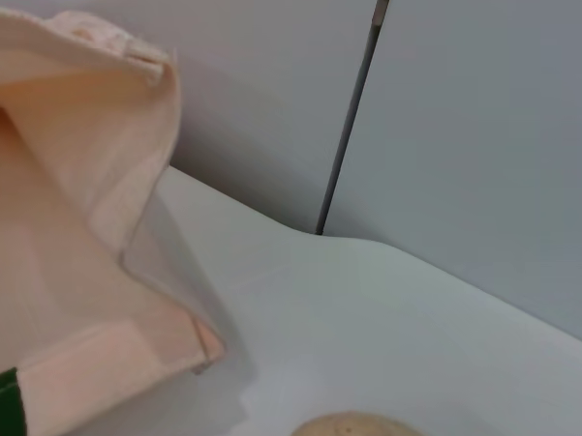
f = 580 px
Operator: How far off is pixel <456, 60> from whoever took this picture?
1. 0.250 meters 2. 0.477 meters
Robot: 1. 0.250 meters
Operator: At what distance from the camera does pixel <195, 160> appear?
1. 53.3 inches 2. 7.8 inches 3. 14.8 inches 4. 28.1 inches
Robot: 3. 14.8 inches
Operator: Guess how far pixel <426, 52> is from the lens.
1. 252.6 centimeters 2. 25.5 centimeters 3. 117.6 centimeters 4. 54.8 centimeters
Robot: 2. 25.5 centimeters
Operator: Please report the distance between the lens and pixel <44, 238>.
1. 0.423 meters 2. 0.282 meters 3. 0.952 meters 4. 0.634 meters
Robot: 2. 0.282 meters
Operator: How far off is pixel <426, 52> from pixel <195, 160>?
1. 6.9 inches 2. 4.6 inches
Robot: 1. 6.9 inches
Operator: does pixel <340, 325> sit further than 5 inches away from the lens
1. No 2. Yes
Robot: 2. Yes
